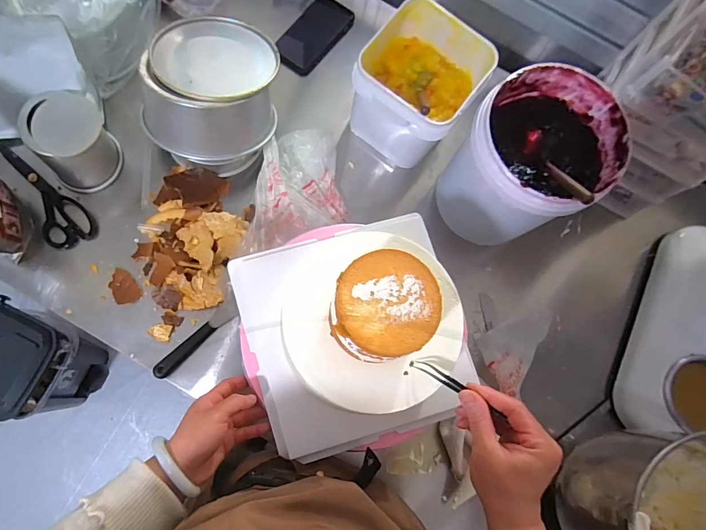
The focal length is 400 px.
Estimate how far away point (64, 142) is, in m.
0.555
